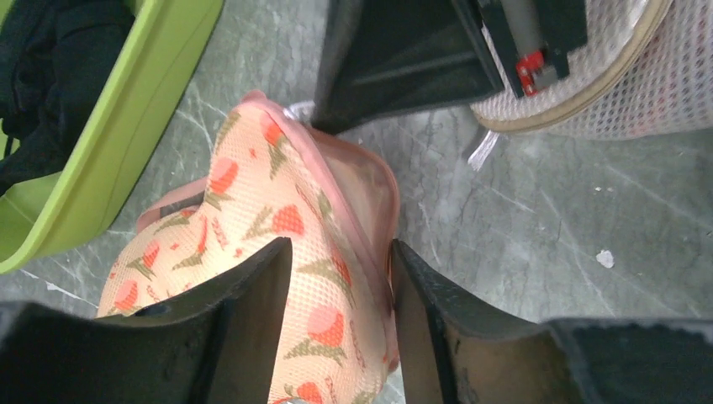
From where this photo was taken, how far away is the point at x=55, y=200 (mm)? A rough figure will do. Leave out the unit.
264
i need the depth for the point at x=87, y=300
I need it in mm. A rough figure will do. Leave out the unit.
355
Could you estimate how far the point at x=538, y=171 is from the camera (mm)? A rough figure will do. Leave out the unit.
239
From the camera's point of view, which is nearer: the point at x=451, y=230 or the point at x=65, y=303?
point at x=451, y=230
Given 640 mm, is the point at x=298, y=97 nearer the camera than that? Return a boolean.
True
At what distance from the camera does the point at x=169, y=40 appear (mm)? A rough figure will do. Leave out the unit.
282
